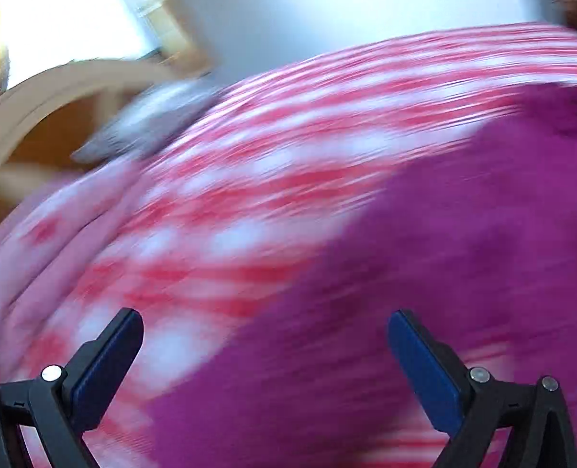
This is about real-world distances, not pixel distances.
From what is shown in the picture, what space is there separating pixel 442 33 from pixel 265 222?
1096 mm

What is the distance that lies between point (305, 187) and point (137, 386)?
1.017ft

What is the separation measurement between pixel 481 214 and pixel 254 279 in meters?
0.222

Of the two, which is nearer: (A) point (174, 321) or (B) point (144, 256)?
(A) point (174, 321)

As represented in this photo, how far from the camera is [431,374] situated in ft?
0.240

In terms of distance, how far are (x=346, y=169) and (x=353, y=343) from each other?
24.3cm

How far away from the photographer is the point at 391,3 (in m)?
1.427

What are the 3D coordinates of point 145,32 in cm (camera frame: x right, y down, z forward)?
(-82.0, -119.4, 129.0)

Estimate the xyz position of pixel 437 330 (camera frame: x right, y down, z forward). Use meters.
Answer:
(0.104, 0.067, 0.179)

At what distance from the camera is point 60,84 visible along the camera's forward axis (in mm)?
773

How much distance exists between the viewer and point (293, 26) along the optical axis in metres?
1.679

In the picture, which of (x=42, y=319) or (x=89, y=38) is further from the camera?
(x=89, y=38)

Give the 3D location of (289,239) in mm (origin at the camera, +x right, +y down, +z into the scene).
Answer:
(1, 6, 323)

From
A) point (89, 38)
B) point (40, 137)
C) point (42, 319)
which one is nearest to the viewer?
point (42, 319)

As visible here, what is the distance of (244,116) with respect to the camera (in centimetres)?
76.6

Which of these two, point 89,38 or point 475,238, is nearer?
point 475,238

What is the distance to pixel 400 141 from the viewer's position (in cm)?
38.0

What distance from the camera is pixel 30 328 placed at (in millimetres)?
356

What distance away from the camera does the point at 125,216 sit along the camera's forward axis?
0.561 m

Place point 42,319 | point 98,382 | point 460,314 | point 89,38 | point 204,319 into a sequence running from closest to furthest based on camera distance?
point 98,382
point 460,314
point 204,319
point 42,319
point 89,38

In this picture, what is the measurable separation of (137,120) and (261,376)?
0.968m

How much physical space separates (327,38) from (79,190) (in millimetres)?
1882

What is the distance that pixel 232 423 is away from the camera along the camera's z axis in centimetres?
17.1
